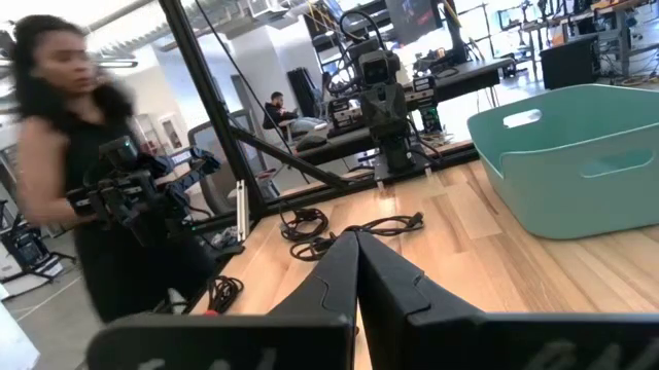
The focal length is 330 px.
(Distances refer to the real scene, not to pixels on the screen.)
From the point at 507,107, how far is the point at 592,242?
11.39 inches

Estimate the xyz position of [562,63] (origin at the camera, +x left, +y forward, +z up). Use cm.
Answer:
(-299.3, 415.1, 156.8)

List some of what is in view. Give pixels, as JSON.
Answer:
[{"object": "person", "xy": [94, 154]}]

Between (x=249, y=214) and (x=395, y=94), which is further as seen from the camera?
(x=249, y=214)

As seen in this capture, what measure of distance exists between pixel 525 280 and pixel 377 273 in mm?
336

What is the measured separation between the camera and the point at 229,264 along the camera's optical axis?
63.3cm

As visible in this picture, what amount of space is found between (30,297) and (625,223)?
16.316 ft

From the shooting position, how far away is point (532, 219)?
1.228 feet

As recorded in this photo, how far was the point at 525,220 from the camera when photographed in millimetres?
382

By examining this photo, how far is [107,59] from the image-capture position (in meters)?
5.120

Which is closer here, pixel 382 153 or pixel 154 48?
pixel 382 153

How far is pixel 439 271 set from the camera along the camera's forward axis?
0.404 m

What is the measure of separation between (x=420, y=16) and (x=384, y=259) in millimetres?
1150

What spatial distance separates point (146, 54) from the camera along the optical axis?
17.162 ft

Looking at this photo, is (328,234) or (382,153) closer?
(328,234)

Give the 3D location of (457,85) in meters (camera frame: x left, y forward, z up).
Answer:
(-0.405, 1.019, 0.312)

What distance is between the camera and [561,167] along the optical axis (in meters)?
0.337

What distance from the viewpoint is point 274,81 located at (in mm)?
5587
